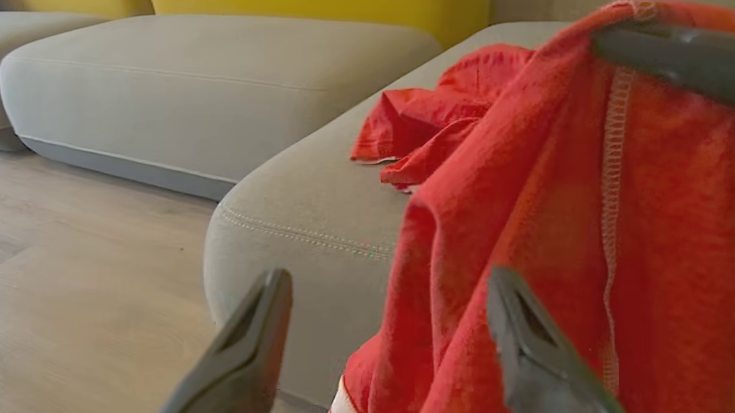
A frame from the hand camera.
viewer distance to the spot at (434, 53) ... 117.0 cm.
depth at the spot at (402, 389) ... 18.3 cm.
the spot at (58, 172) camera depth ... 145.8 cm.
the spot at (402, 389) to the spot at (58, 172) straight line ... 156.1 cm.
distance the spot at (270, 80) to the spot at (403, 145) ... 50.5 cm.
